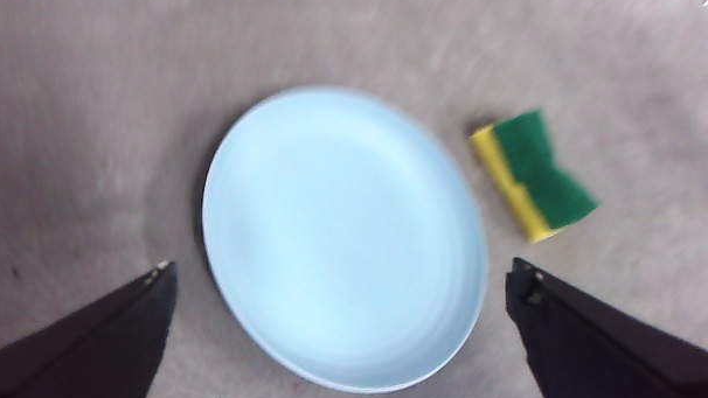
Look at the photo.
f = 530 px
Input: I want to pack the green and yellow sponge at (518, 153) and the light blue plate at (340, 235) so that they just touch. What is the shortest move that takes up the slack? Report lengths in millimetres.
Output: 53 millimetres
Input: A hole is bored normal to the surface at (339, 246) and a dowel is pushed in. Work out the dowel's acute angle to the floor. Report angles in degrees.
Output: 90 deg
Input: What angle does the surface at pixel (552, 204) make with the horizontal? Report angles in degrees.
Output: 28 deg
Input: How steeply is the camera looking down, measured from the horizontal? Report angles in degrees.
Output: 54 deg
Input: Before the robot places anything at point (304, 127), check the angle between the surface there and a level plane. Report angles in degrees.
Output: 21 deg
